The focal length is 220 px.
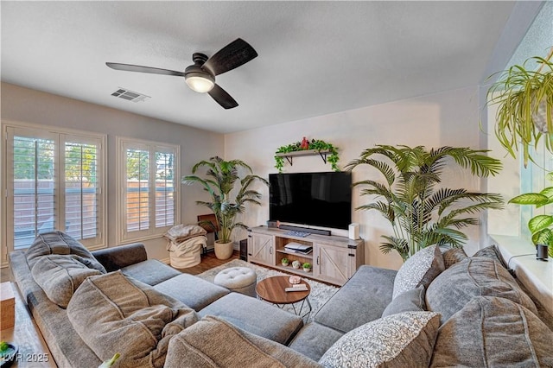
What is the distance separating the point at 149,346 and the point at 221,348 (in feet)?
1.07

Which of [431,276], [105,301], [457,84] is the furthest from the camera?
[457,84]

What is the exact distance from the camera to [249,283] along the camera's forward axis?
2.27 metres

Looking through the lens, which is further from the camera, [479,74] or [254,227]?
[254,227]

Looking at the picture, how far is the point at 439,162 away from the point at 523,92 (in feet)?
6.32

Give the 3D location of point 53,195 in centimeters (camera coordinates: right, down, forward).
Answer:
(-277, 14, 270)

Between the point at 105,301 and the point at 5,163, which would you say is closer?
the point at 105,301

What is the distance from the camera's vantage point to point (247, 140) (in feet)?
14.8

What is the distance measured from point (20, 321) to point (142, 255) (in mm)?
1549

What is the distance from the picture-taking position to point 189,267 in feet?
11.9

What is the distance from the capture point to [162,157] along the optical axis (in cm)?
378

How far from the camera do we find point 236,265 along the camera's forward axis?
3.68m

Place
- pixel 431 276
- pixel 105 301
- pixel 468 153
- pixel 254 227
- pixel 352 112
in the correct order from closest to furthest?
1. pixel 105 301
2. pixel 431 276
3. pixel 468 153
4. pixel 352 112
5. pixel 254 227

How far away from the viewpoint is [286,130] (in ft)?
13.0

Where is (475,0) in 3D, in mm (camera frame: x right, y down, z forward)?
(1212, -1118, 1325)

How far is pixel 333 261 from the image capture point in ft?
9.80

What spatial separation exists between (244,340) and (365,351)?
0.42m

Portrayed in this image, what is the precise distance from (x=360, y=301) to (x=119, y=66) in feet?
8.55

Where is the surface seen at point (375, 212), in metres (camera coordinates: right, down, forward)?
(1.40, 0.41, 3.09)

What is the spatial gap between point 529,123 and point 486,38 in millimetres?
1316

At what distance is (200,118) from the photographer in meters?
3.68

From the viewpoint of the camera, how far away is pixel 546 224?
1.16 meters

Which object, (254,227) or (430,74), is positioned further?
(254,227)
